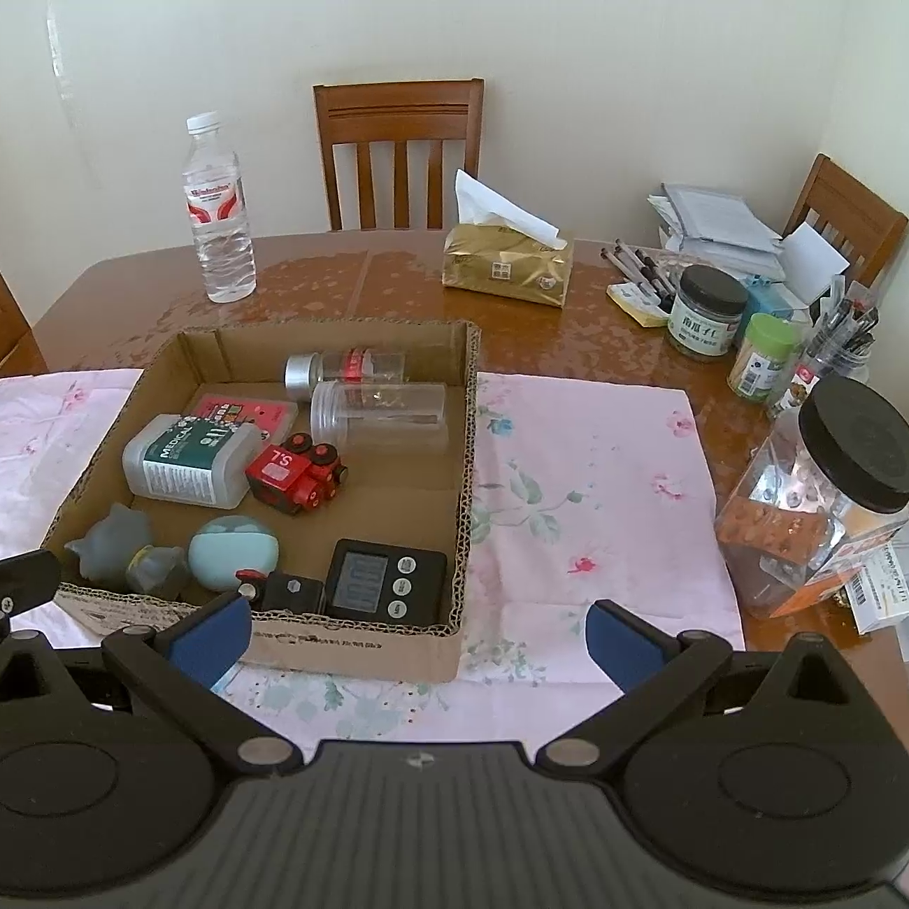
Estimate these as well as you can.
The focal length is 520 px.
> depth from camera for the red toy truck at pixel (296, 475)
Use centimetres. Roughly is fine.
32 centimetres
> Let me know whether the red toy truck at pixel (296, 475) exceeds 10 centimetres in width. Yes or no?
No
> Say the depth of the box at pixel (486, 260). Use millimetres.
498 millimetres
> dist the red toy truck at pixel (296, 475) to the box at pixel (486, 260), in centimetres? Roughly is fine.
32 centimetres
